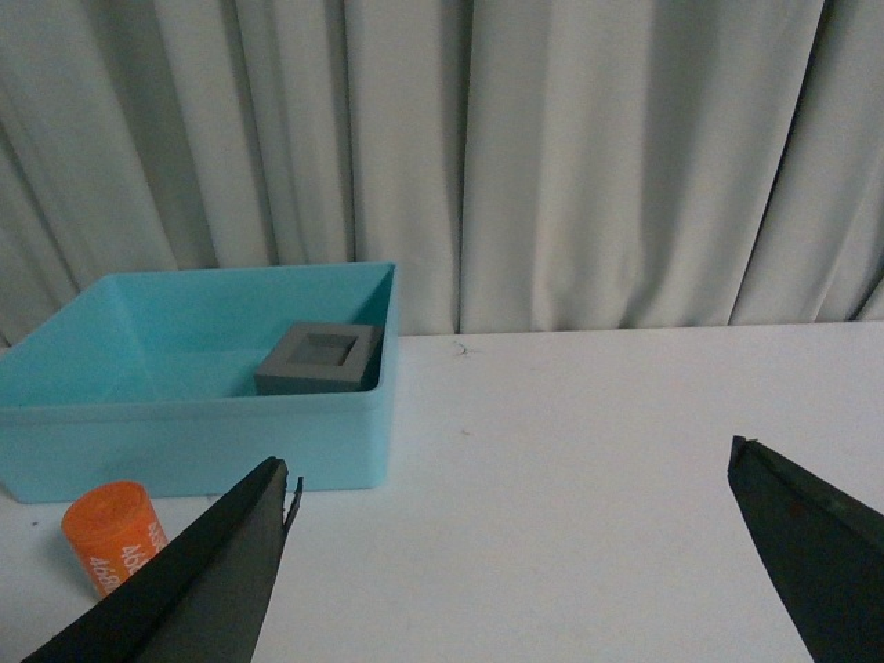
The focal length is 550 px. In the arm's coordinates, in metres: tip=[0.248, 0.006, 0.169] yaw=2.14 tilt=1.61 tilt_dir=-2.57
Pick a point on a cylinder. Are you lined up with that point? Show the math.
Cylinder: at (113, 537)
Going straight down, the gripper lands: below the image
Offset right in the image ≈ -0.207 m
Offset up in the image ≈ 0.149 m
Image right, in the arm's axes = (cos(yaw), sin(yaw)) = (cos(2.14), sin(2.14)) = (-0.539, 0.842)
Image up, in the arm's axes = (-sin(yaw), cos(yaw)) = (-0.842, -0.539)
Move = offset right × image right + offset up × image up = -0.207 × (-0.539, 0.842) + 0.149 × (-0.842, -0.539) = (-0.014, -0.255) m
New position = tip + move = (0.248, 0.006) + (-0.014, -0.255) = (0.234, -0.249) m
Distance to move = √((-0.014)² + (-0.255)²) = 0.255 m
Lined up (within 0.02 m)? 0.255 ≥ 0.02, so no
